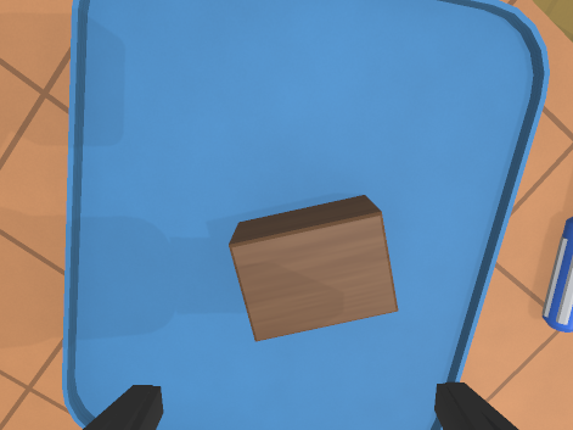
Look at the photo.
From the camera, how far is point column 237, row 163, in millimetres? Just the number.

171

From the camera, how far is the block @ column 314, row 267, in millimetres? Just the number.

145

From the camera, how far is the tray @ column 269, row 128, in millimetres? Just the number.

168

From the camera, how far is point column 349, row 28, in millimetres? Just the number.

160

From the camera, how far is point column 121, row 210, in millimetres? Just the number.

176

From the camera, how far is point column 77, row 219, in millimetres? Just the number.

174

